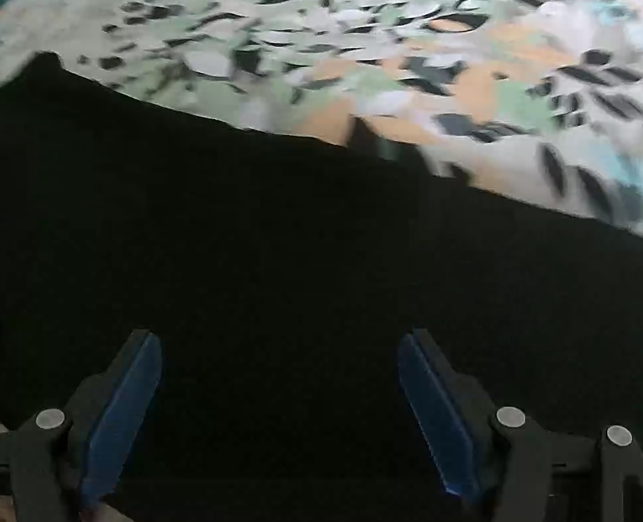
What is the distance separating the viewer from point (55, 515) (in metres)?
0.045

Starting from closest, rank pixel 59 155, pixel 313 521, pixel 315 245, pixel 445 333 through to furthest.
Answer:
pixel 313 521, pixel 445 333, pixel 315 245, pixel 59 155

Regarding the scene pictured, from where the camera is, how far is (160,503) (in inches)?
5.30

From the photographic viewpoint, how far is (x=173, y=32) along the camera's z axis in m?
0.302

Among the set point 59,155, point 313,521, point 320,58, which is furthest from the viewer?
point 320,58

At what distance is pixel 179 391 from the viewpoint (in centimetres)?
15.1

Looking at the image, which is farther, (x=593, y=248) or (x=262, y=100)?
(x=262, y=100)

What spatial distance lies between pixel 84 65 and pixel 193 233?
25.7 centimetres

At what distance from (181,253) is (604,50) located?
341 millimetres

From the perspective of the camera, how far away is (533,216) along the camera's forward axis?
172 millimetres

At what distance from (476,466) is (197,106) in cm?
24.9

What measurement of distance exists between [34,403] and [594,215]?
0.293m

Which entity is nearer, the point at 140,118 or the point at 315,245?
the point at 315,245

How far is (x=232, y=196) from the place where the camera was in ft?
0.624

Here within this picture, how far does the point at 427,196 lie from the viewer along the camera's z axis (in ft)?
0.594

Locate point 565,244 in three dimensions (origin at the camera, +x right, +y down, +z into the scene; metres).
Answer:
(0.112, -0.005, 0.162)

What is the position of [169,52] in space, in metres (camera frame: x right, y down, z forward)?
(-0.121, -0.169, 0.282)

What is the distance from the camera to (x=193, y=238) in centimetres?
18.1

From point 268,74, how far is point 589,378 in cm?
25.3

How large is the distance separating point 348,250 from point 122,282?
10.5 centimetres

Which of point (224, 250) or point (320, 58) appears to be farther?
point (320, 58)

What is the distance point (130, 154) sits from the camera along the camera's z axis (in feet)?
0.691

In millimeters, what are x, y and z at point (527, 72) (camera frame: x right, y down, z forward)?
(143, -122, 228)
